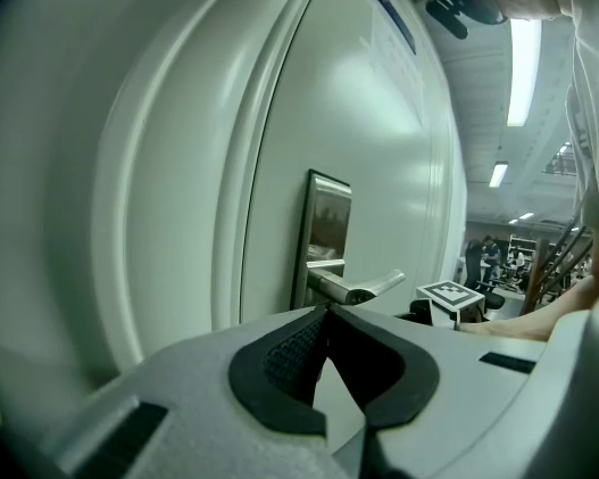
In three-dimensional space, how far apart are the white door seen at <305, 123> and the spot at <176, 321>, in centimetres? A rough figure will do. Answer in a sentence.
It's about 21 centimeters.
Guess how far the spot at <294, 125> is from the lens. In centimetres, please. A rough figure will do. Tell me briefly.
Maybe 15 centimeters.
how much further is the spot at <468, 249> than the white door seen at <305, 123> from the cam
In centimetres, please. A rough figure will do. Tell me briefly.
145 centimeters behind.
ok so the spot at <443, 195> and the spot at <351, 212>, which one is further away from the camera in this shot
Answer in a sentence.
That's the spot at <443, 195>.
Find the depth of the spot at <308, 80>. In centimetres, please. A rough figure will do. Answer in a sentence.
Its depth is about 15 centimeters.
The spot at <176, 321> nearer to the lens than the spot at <459, 175>? (yes/no)
yes
